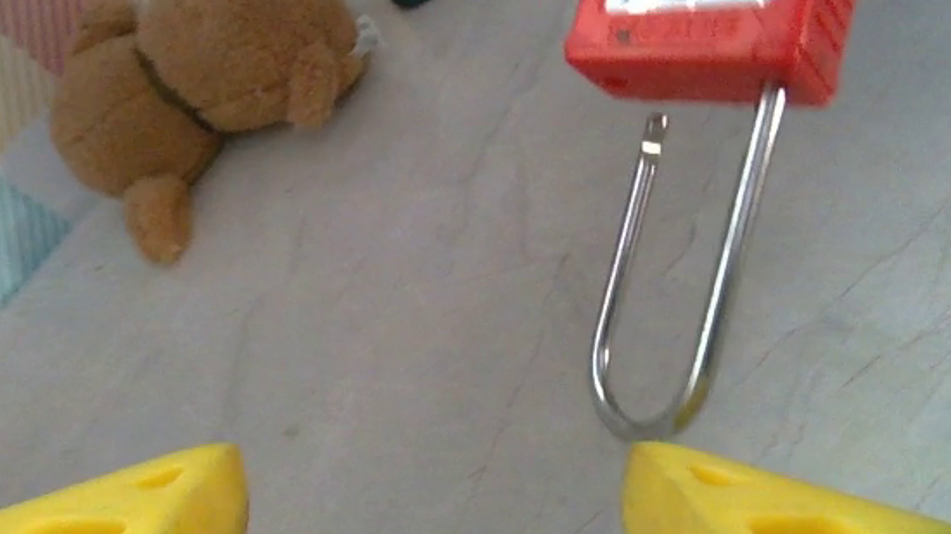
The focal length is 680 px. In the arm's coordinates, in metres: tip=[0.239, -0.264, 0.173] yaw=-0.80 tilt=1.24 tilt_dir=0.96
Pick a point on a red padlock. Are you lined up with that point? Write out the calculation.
Red padlock: at (714, 59)
Going straight down, the gripper lands: below the picture
Offset right in the picture ≈ 0.053 m
Offset up in the picture ≈ 0.047 m
Picture right, in the arm's axes = (cos(yaw), sin(yaw)) = (cos(-0.80), sin(-0.80)) = (0.697, -0.717)
Picture up, in the arm's axes = (-sin(yaw), cos(yaw)) = (0.717, 0.697)
Move = offset right · picture right + offset up · picture up = 0.053 · (0.697, -0.717) + 0.047 · (0.717, 0.697) = (0.071, -0.005) m
Target = tip + move = (0.239, -0.264) + (0.071, -0.005) = (0.310, -0.269) m
Length of the move = √(0.071² + (-0.005)²) = 0.071 m
Lined up (within 0.02 m)? 0.071 ≥ 0.02, so no
